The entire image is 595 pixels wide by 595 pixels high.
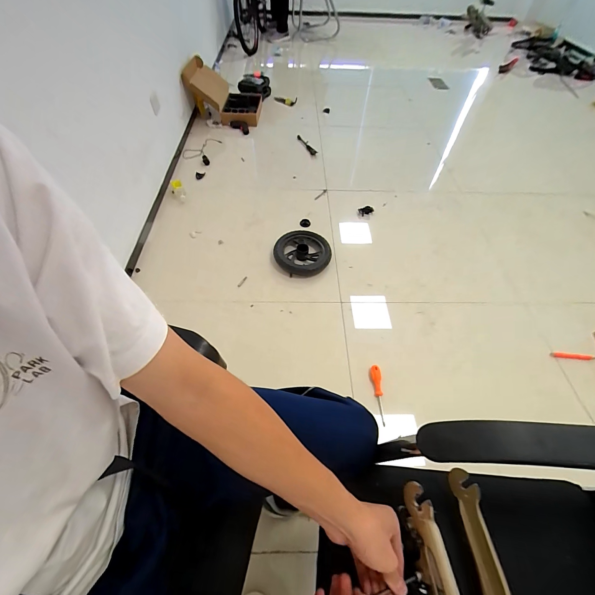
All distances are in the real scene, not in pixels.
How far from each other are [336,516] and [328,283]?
1016mm

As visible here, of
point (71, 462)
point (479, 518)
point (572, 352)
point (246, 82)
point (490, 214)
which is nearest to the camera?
point (71, 462)

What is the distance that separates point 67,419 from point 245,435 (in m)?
0.162

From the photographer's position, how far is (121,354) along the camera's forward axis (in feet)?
0.760

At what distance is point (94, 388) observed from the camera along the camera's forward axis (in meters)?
0.263

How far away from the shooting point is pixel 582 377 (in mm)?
1067

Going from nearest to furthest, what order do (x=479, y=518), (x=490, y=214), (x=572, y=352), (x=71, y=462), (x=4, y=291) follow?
1. (x=4, y=291)
2. (x=71, y=462)
3. (x=479, y=518)
4. (x=572, y=352)
5. (x=490, y=214)

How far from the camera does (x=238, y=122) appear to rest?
1.876 m

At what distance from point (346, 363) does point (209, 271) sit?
759 mm

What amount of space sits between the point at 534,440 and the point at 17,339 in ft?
1.609

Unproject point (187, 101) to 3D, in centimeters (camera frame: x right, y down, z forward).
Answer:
(-72.0, -128.0, 188.7)

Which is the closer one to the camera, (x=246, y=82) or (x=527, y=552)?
(x=527, y=552)

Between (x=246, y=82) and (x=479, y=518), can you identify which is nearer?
(x=479, y=518)

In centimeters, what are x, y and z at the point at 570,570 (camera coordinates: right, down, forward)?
(39.7, 39.7, 42.1)

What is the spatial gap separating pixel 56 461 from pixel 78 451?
1.9 centimetres

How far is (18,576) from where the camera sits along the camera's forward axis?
0.237 m

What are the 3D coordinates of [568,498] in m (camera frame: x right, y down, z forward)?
(0.449, 0.333, 0.479)

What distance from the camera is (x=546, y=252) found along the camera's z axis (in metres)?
1.417

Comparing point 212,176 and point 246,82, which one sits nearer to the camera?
point 212,176

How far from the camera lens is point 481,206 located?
1597 millimetres

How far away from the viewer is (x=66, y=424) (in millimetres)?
255

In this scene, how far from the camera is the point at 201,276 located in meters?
1.353

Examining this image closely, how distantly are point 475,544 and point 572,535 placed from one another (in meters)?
0.179
